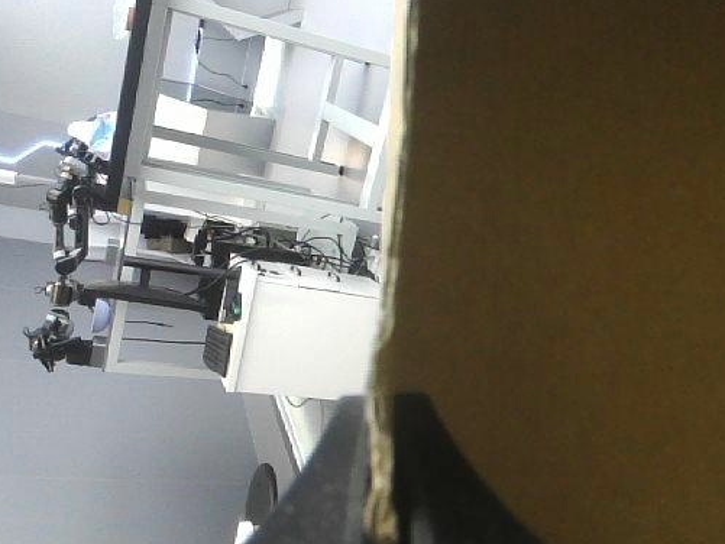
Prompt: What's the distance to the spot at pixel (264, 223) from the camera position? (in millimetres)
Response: Approximately 3199mm

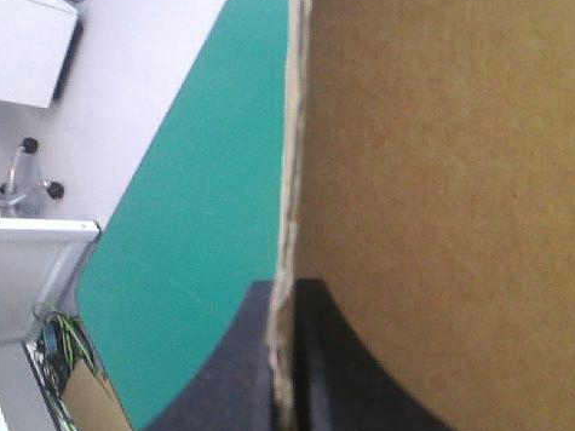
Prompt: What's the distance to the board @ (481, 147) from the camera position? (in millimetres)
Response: Approximately 163mm

